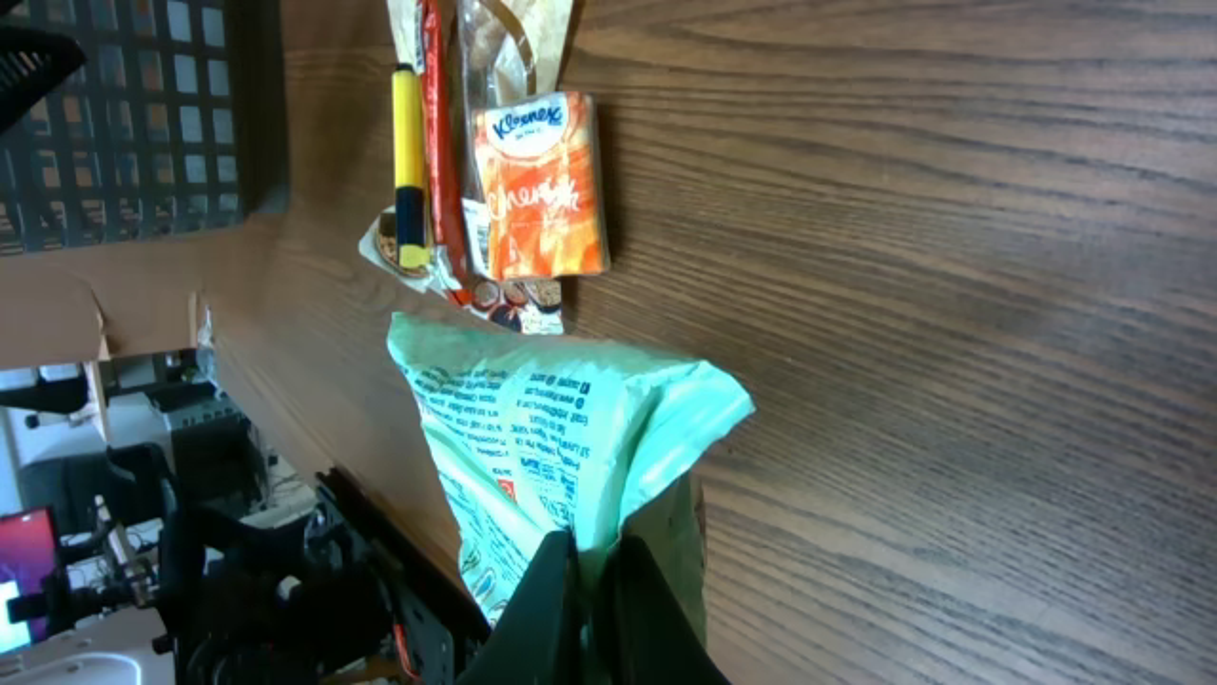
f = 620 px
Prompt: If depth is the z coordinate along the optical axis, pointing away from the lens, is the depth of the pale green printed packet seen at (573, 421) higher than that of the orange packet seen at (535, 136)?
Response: no

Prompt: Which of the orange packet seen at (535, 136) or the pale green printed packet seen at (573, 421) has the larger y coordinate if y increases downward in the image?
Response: the pale green printed packet

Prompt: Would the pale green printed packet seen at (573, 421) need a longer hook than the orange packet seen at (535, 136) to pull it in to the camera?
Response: no

